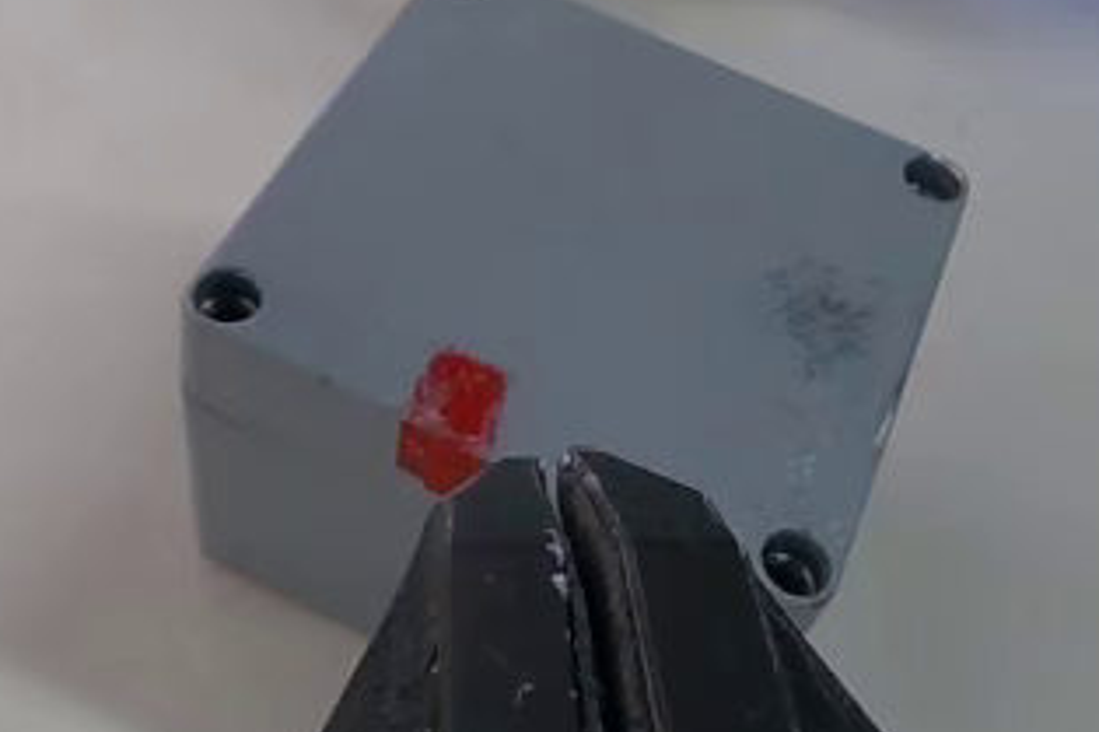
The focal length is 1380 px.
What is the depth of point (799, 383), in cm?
14.9
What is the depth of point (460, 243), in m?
0.153
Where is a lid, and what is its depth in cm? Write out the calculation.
Location: (649, 232)
Endpoints: (279, 172), (903, 380)
Apparent span = √((903 − 279)² + (380 − 172)²) = 658 px
Physical span ≈ 7.3 cm
Depth = focal length × physical span ÷ apparent span = 1380 × 7.3 ÷ 658 = 15.3 cm
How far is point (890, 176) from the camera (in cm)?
16.8
